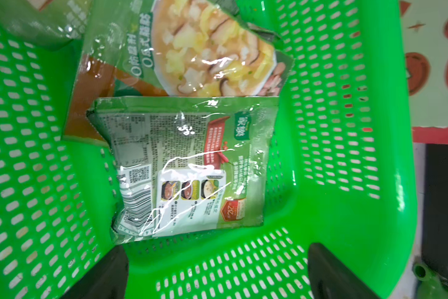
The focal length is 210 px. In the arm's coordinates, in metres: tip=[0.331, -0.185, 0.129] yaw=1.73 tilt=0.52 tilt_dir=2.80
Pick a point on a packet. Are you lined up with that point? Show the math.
Packet: at (189, 146)
Where the gripper would land: (190, 197)
Offset right in the image ≈ -0.002 m
Offset up in the image ≈ 0.043 m
Image right, in the arm's axes = (cos(yaw), sin(yaw)) = (cos(1.73), sin(1.73)) = (-0.159, 0.987)
Image up, in the arm's axes = (-sin(yaw), cos(yaw)) = (-0.987, -0.159)
Move = offset right * image right + offset up * image up = -0.002 * (-0.159, 0.987) + 0.043 * (-0.987, -0.159) = (-0.042, -0.009) m
Target = tip + move = (0.331, -0.185) + (-0.042, -0.009) = (0.289, -0.194) m
Distance to move = sqrt((-0.042)^2 + (-0.009)^2) = 0.043 m
Lined up (within 0.02 m)? 0.043 >= 0.02, so no
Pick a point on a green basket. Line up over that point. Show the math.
Green basket: at (23, 190)
Where the gripper would land: (190, 197)
Offset right in the image ≈ -0.099 m
Offset up in the image ≈ 0.024 m
Image right, in the arm's axes = (cos(yaw), sin(yaw)) = (cos(1.73), sin(1.73)) = (-0.159, 0.987)
Image up, in the arm's axes = (-sin(yaw), cos(yaw)) = (-0.987, -0.159)
Move = offset right * image right + offset up * image up = -0.099 * (-0.159, 0.987) + 0.024 * (-0.987, -0.159) = (-0.008, -0.102) m
Target = tip + move = (0.331, -0.185) + (-0.008, -0.102) = (0.323, -0.287) m
Distance to move = sqrt((-0.008)^2 + (-0.102)^2) = 0.102 m
Lined up before moving (within 0.02 m)? 0.102 >= 0.02, so no
